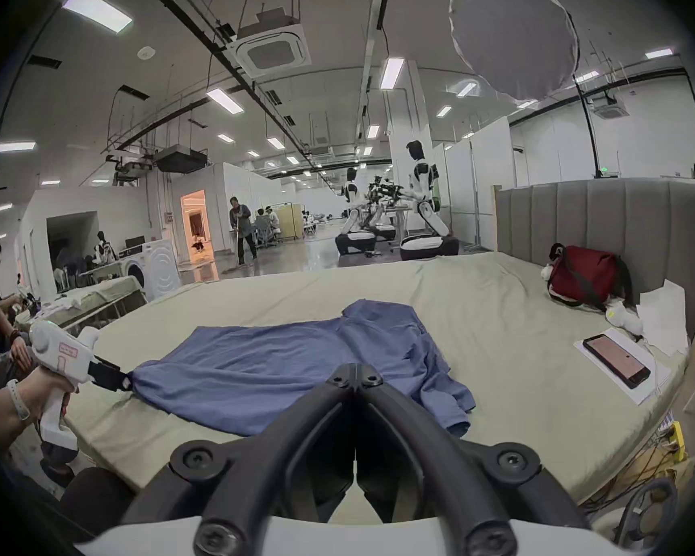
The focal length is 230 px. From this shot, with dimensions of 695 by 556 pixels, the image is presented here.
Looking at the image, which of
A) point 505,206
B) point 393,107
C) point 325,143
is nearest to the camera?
point 505,206

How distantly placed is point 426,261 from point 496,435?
98.6 centimetres

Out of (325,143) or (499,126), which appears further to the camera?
(325,143)

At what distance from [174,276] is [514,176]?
14.523ft

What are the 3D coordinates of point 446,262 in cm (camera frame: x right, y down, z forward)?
(47.9, -7.2, 104.5)

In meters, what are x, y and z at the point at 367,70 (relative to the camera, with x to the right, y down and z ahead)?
(0.395, -4.819, 3.869)

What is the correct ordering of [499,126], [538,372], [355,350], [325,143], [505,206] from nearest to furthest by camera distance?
[538,372] < [355,350] < [505,206] < [499,126] < [325,143]

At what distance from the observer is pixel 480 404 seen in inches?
10.29

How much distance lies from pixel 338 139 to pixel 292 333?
8.97m

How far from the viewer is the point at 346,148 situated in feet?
25.60

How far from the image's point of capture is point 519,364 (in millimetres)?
310

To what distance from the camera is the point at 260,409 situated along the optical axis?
0.995 feet

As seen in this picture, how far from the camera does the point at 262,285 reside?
104.7 cm

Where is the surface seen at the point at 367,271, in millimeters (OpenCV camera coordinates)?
(95, -29, 1063)

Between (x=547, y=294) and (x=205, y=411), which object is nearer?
(x=205, y=411)

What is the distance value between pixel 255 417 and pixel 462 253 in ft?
11.14

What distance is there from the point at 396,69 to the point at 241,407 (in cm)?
489.7

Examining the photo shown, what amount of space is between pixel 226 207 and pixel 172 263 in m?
4.67

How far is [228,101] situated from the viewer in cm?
322.1

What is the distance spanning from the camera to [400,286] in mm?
802

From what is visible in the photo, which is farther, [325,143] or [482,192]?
[325,143]

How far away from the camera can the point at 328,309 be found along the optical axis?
0.68 m

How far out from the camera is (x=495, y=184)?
2415 millimetres
